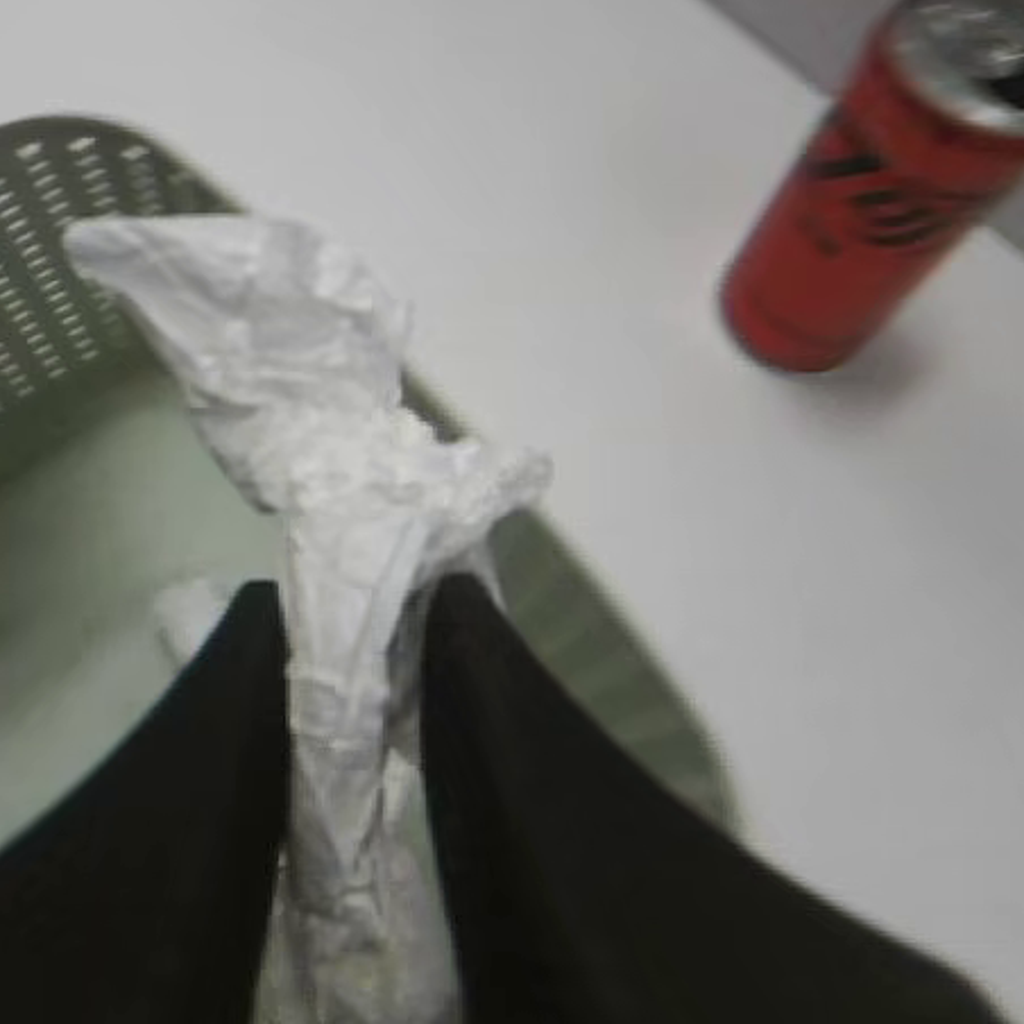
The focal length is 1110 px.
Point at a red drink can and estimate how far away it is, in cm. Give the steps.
Position in the image: (882, 173)
Opposite edges: (834, 105), (965, 236)
Span in the image = √((965 − 834)² + (236 − 105)²) = 185 px
True span ≈ 5.4 cm
Distance from the camera = focal length × true span ÷ span in the image = 1110 × 5.4 ÷ 185 = 32.4 cm
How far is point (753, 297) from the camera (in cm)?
39.0
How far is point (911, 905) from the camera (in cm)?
33.3
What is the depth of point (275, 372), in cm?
12.9
